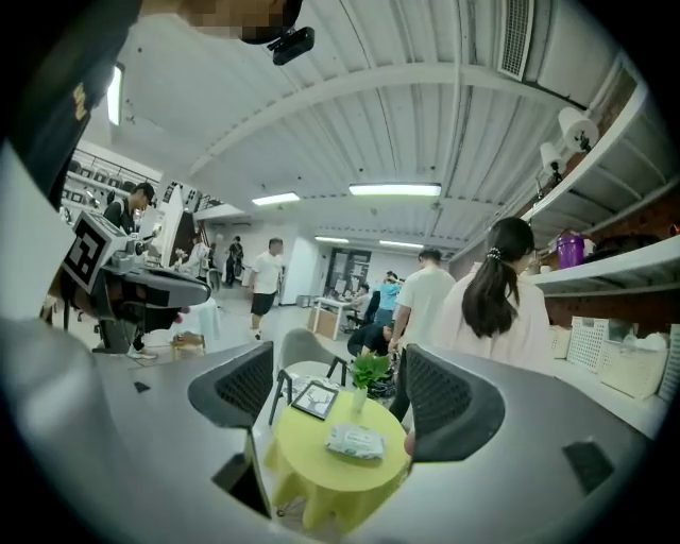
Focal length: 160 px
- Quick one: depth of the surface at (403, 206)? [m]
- 3.00 meters.
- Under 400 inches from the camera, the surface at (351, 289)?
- Yes.
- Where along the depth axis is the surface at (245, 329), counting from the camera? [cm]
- 258 centimeters.
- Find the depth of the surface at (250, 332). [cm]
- 256 centimeters.
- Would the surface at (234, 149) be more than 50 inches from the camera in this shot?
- Yes.
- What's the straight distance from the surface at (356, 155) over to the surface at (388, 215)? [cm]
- 187 centimeters.
